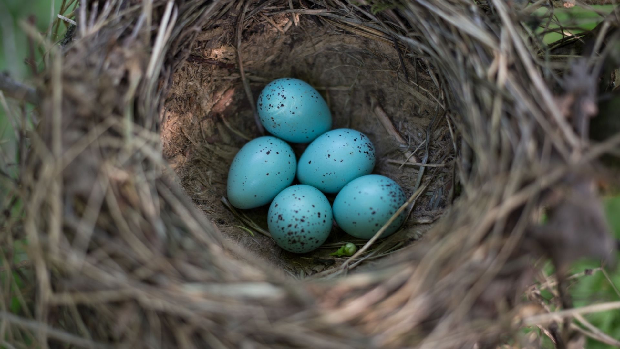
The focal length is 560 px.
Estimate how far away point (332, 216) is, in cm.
18.0
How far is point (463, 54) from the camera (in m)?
0.14
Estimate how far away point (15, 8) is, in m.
0.19
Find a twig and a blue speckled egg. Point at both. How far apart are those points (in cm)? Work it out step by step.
Twig: at (416, 163), depth ~ 17.8 cm
Blue speckled egg: at (336, 159), depth ~ 17.9 cm
Difference in the image plane ~ 2.5 cm
Depth difference = 17.9 - 17.8 = 0.1 cm
Distance = sqrt(difference in the image plane**2 + depth difference**2) = sqrt(2.5**2 + 0.1**2) = 2.5 cm
